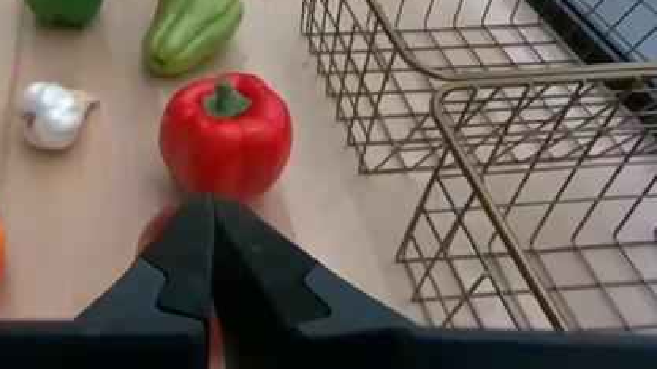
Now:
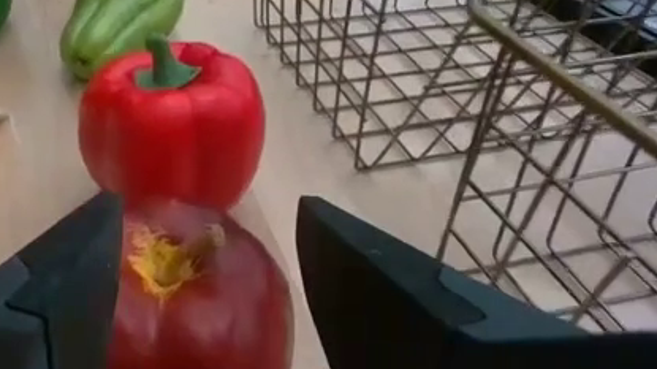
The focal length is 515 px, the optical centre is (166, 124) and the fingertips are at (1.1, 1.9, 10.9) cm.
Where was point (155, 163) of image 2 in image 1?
[213, 169]
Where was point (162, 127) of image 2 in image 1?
[220, 146]
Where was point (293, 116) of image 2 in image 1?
[319, 122]
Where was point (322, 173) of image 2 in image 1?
[332, 172]
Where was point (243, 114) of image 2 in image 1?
[276, 141]
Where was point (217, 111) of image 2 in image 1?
[258, 139]
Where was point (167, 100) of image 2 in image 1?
[225, 128]
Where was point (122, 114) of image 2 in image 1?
[193, 134]
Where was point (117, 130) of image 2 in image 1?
[188, 143]
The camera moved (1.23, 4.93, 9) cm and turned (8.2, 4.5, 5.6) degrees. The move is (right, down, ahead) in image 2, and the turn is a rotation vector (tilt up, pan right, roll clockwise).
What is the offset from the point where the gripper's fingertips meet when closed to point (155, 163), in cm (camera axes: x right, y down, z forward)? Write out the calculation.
In image 1: (213, 169)
Lens distortion: small
With the camera's turn undone = (213, 169) rotated by (-8.2, -4.5, -5.6) degrees = (181, 241)
Shift in y = 241 - 163 = 78 px
Pixels from centre = 241 - 124 = 117 px
Depth = (focal length × move down - pixels from centre × move ahead) / shift = (515 × 4.93 - 117 × 9) / 78 = (2538.95 - 1053) / 78 = 1485.95 / 78 = 19.1 cm
Right of the camera = (x - centre x) × depth / focal length = (155 - 166) × 19.1 / 515 = -0.4 cm
Down from the camera = (y - centre y) × depth / focal length = (163 - 124) × 19.1 / 515 = 1.4 cm
Offset = (right, down, depth) - fingertips = (-0.4, 1.4, 19.1) - (1.1, 1.9, 10.9) = (-1.5, -0.5, 8.2) cm
If I closed now, would that point be between the fingertips? no
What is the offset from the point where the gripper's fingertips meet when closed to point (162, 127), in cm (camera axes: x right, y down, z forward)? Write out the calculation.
In image 1: (220, 146)
Lens distortion: small
With the camera's turn undone = (220, 146) rotated by (-8.2, -4.5, -5.6) degrees = (185, 217)
Shift in y = 217 - 127 = 90 px
Pixels from centre = 217 - 124 = 93 px
Depth = (focal length × move down - pixels from centre × move ahead) / shift = (515 × 4.93 - 93 × 9) / 90 = (2538.95 - 837) / 90 = 1701.95 / 90 = 18.9 cm
Right of the camera = (x - centre x) × depth / focal length = (162 - 166) × 18.9 / 515 = -0.1 cm
Down from the camera = (y - centre y) × depth / focal length = (127 - 124) × 18.9 / 515 = 0.1 cm
Offset = (right, down, depth) - fingertips = (-0.1, 0.1, 18.9) - (1.1, 1.9, 10.9) = (-1.2, -1.8, 8.0) cm
If I closed now, would that point be between the fingertips? no
